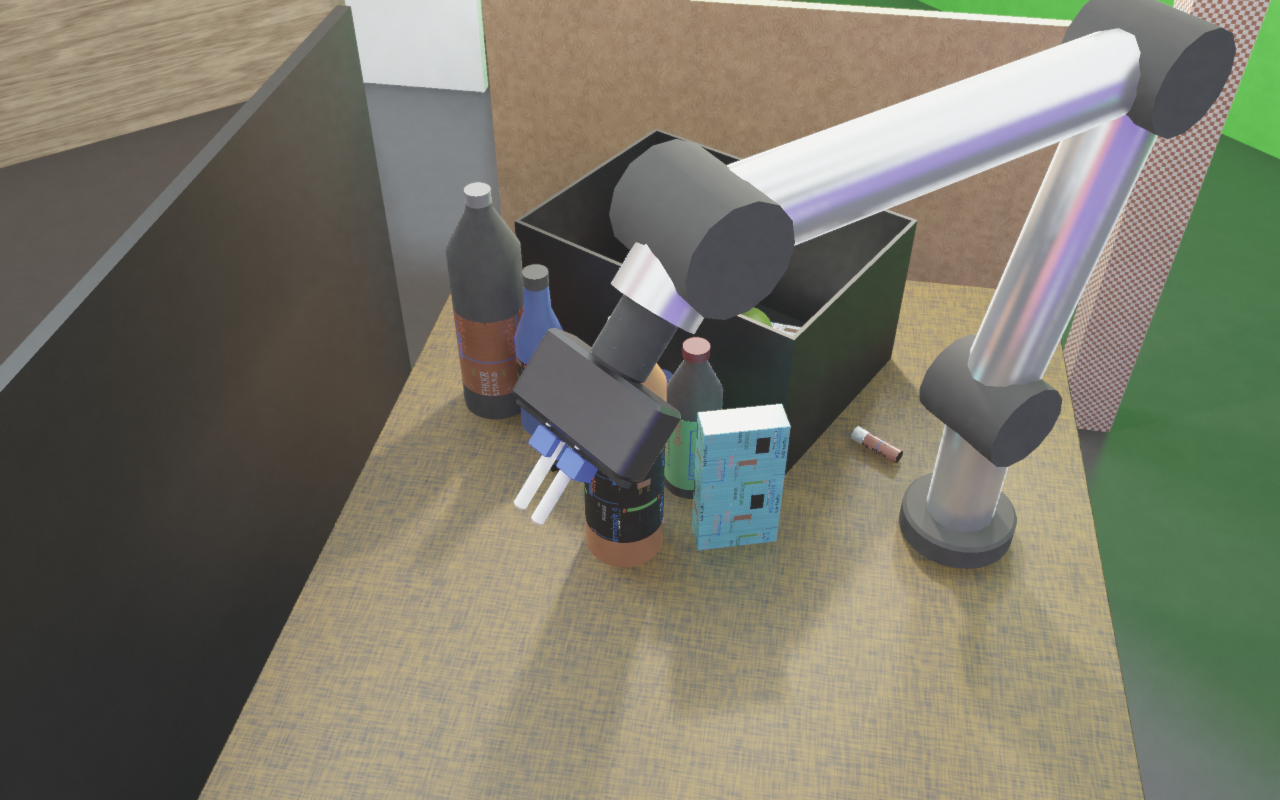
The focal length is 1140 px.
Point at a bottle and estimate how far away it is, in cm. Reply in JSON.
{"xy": [486, 304], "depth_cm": 133.9}
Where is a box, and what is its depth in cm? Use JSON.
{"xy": [739, 475], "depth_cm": 122.2}
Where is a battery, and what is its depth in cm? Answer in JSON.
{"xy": [877, 444], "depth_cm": 140.2}
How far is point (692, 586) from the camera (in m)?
1.252
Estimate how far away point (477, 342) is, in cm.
137.8
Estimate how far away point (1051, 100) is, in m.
0.916
